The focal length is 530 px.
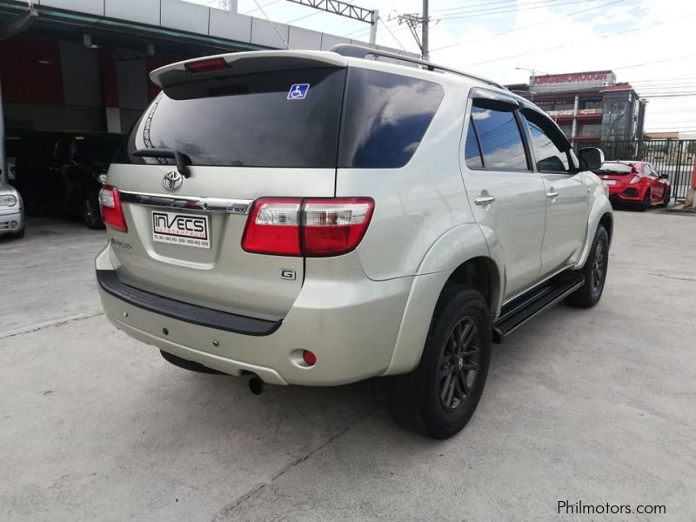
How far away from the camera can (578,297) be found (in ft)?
16.1

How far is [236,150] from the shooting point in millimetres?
2277

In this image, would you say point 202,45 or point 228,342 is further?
point 202,45

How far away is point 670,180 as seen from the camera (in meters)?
17.3

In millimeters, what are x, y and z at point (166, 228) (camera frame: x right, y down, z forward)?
(-832, -150, 2434)

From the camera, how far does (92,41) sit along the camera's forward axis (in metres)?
13.1

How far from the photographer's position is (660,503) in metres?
2.23

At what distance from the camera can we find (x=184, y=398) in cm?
313

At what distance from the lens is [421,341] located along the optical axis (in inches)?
90.0

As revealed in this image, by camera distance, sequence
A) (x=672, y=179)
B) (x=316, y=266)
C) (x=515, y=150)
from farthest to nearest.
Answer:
(x=672, y=179)
(x=515, y=150)
(x=316, y=266)

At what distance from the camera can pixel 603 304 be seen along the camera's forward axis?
5176mm

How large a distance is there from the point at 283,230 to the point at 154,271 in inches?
33.5

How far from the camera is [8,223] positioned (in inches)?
320

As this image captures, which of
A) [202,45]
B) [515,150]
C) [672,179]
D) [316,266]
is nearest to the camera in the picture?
[316,266]

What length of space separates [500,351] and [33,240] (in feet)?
25.6

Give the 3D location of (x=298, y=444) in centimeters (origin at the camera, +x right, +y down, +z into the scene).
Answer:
(-25, 92, 265)

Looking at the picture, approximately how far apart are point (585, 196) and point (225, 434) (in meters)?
3.39

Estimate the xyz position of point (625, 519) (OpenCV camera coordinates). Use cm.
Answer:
(112, 104, 213)

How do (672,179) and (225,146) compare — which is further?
(672,179)

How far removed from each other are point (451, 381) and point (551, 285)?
203 centimetres

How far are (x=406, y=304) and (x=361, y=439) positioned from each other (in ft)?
2.95

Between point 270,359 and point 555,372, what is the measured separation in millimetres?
2234

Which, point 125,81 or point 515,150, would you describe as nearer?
point 515,150
